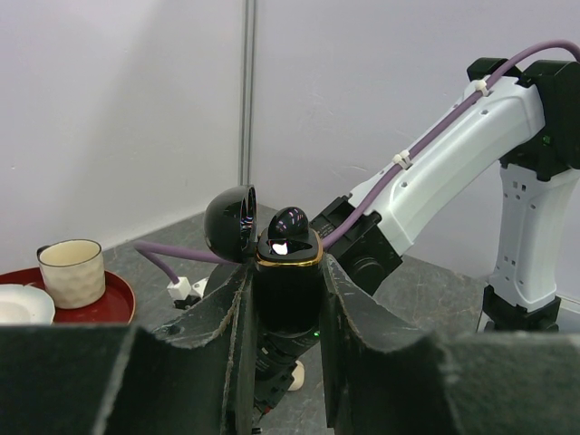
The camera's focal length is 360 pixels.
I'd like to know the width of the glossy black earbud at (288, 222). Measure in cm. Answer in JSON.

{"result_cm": 1.5}

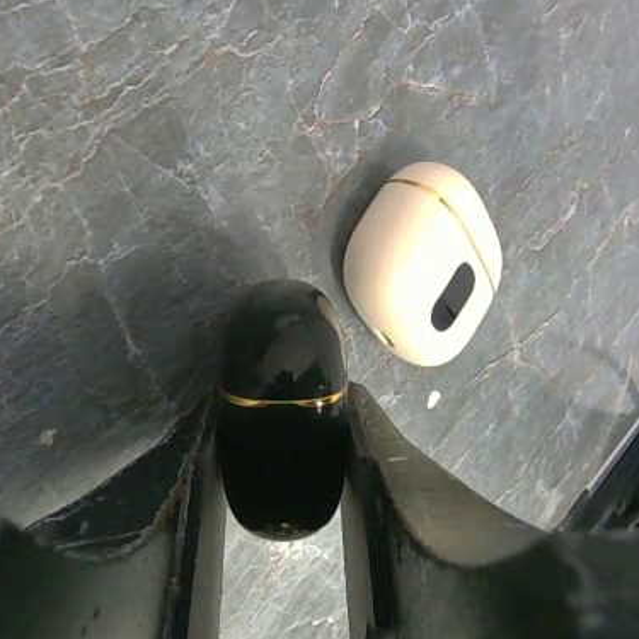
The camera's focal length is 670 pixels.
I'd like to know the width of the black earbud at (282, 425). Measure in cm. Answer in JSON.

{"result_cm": 2.2}

